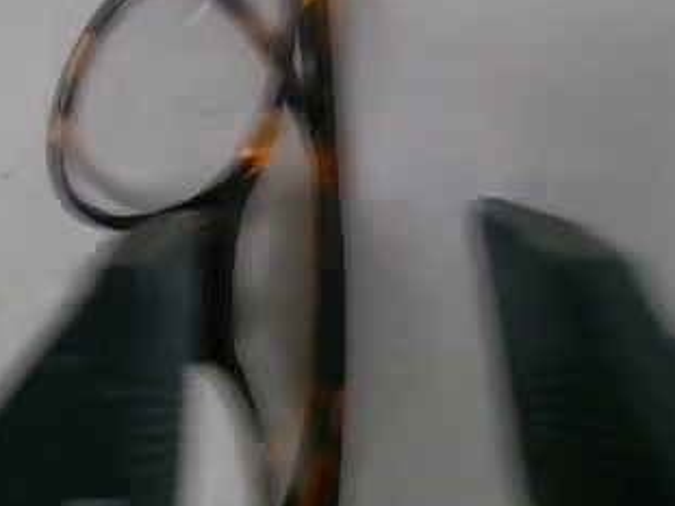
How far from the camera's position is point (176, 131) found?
0.125m

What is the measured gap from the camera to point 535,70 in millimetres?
123

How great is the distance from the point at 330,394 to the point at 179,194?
0.036m

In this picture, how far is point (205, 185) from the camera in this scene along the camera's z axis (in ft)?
0.399

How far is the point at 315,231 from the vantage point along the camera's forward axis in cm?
11.6

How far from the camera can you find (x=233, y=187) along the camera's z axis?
12.1cm

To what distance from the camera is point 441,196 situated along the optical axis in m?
0.117

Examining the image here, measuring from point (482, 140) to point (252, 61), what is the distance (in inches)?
1.40

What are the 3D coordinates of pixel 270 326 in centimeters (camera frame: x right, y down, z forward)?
(-0.9, 0.9, 11.3)

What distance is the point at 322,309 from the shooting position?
112 millimetres

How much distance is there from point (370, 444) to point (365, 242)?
0.086ft

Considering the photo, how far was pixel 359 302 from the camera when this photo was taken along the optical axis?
113mm

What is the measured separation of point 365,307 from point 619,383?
0.151ft

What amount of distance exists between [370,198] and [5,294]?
0.175 ft

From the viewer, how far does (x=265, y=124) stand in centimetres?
12.3

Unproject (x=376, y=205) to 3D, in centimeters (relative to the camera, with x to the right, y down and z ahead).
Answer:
(0.5, -0.7, 11.8)

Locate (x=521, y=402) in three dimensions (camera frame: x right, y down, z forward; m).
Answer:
(0.017, 0.014, 0.085)
